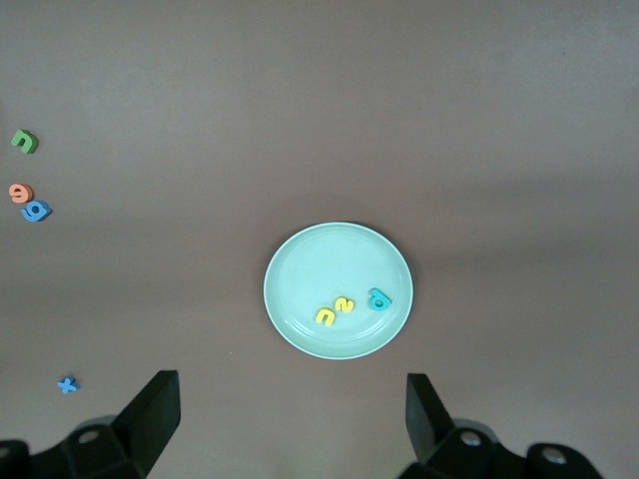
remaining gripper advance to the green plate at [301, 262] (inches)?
~14.3 inches.
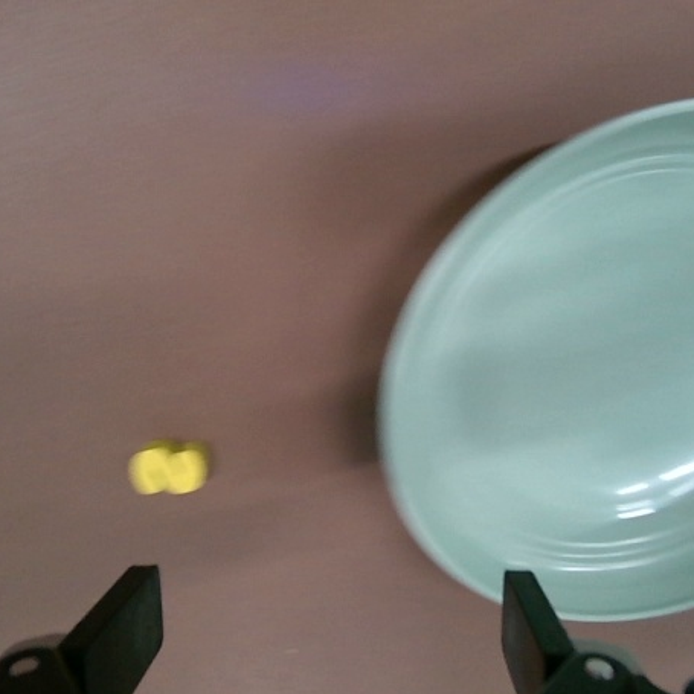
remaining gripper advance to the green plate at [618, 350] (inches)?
~2.4 inches.
